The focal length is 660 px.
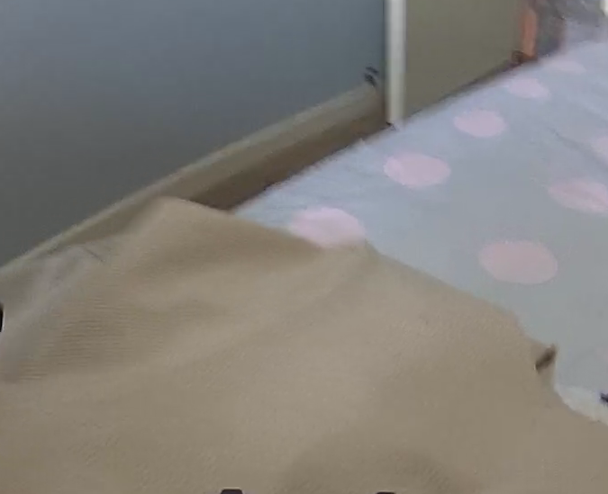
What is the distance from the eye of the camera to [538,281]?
0.560 m

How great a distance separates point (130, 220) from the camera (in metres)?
1.519

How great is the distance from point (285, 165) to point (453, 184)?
1045 millimetres

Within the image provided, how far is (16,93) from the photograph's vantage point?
3.960ft

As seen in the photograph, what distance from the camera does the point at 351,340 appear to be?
20.4cm

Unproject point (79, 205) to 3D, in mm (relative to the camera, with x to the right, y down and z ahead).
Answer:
(-486, -99, 1418)

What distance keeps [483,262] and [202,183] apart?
111.7cm

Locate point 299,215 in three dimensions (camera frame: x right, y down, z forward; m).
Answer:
(-0.004, -0.031, 0.658)

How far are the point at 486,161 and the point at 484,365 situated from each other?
57.0 centimetres

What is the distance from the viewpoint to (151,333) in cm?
21.4

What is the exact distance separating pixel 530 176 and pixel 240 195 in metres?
0.993

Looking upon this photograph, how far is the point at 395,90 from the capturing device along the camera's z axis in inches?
71.96

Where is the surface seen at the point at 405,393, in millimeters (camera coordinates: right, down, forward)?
(29, 41, 186)

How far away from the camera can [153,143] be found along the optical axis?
58.33 inches

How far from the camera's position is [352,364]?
19.5cm

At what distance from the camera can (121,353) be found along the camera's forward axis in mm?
209
